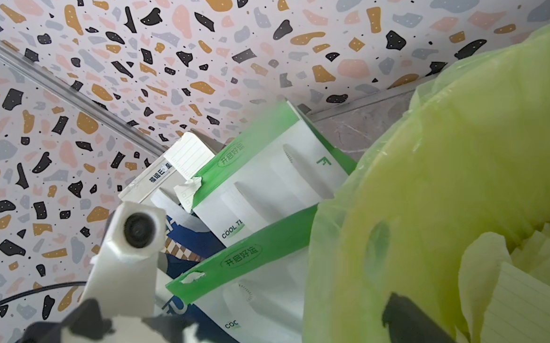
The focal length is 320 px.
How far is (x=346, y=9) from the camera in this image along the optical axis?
512mm

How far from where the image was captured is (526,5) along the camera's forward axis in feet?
1.525

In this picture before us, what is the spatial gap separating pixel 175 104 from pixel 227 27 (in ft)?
1.026

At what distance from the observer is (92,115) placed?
889 mm

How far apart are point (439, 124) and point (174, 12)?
0.542m

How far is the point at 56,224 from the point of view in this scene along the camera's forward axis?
0.806m

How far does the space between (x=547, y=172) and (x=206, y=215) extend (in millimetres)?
352

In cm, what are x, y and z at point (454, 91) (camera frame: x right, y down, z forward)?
(10.6, -4.6, 19.6)

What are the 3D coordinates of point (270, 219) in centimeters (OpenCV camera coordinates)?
(-0.9, 5.8, 43.4)

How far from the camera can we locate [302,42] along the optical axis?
58.8cm

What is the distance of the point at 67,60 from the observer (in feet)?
2.419

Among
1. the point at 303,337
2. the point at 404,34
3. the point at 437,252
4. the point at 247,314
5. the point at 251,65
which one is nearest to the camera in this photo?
the point at 303,337

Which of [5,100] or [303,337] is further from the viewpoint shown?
[5,100]

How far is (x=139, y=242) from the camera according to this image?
0.667ft

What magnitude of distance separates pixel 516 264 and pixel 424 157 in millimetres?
157

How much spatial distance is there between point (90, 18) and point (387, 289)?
0.719m

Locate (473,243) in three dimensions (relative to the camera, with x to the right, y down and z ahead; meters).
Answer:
(0.151, 0.049, 0.266)

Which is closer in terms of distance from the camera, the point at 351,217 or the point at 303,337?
the point at 303,337

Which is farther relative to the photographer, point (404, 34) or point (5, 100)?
point (5, 100)

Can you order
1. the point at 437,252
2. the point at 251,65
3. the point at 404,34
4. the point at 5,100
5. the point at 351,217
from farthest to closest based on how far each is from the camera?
the point at 5,100 > the point at 251,65 > the point at 404,34 > the point at 437,252 > the point at 351,217

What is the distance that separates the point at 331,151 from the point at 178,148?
0.800ft

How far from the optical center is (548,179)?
0.853ft

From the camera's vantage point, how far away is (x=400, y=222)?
0.750 ft
